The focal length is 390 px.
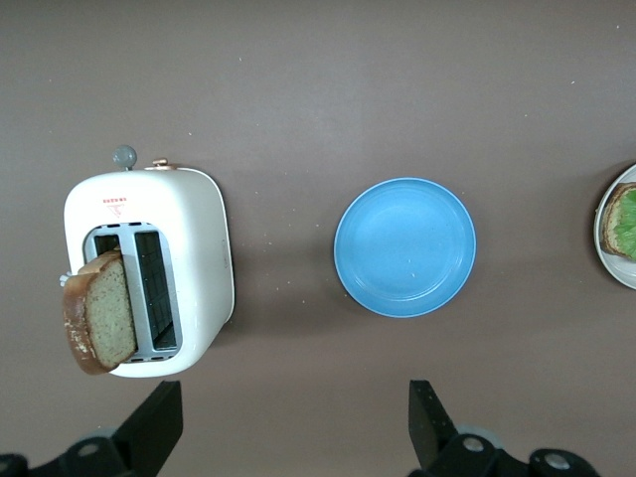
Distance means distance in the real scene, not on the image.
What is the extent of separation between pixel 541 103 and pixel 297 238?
38.7 centimetres

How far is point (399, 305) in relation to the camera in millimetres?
562

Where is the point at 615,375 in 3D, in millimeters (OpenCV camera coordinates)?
(462, 207, 599)

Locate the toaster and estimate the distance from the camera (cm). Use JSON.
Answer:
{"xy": [199, 249], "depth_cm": 42.0}

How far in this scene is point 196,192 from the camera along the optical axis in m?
0.445

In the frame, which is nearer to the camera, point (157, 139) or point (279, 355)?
point (157, 139)

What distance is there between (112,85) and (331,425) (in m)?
0.591

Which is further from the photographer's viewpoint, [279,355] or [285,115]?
[279,355]

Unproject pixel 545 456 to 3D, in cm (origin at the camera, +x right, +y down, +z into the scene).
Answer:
(5.7, 5.5, 9.8)

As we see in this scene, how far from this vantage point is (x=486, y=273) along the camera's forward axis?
56.8 centimetres

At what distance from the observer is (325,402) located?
0.601 meters

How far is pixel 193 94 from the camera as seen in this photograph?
1.703ft

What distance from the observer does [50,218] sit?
1.786ft

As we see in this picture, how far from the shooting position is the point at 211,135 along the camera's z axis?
0.529 m

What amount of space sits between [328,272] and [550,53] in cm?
42.7

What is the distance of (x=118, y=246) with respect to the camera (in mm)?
409

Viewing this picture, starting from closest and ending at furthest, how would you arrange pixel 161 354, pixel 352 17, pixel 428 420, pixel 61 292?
pixel 428 420 < pixel 161 354 < pixel 352 17 < pixel 61 292

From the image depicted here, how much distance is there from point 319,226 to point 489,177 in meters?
0.251
